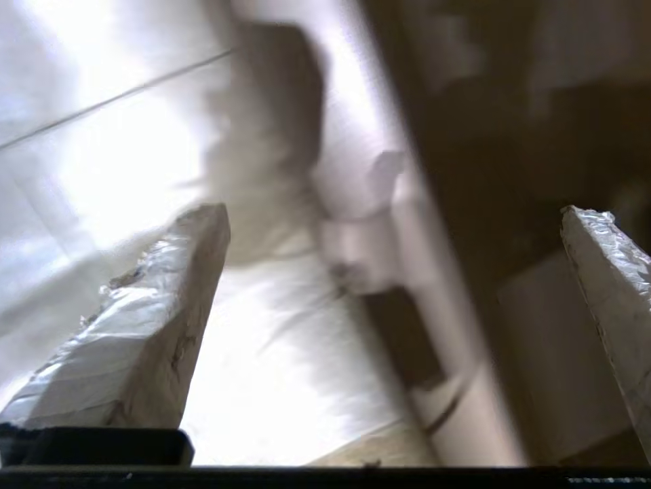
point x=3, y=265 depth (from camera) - 53.8cm
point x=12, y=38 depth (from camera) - 47.9cm
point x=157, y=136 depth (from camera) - 51.9cm
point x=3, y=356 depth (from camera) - 55.9cm
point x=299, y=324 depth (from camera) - 60.4cm
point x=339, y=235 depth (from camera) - 57.3cm
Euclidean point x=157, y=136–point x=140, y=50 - 9.1cm
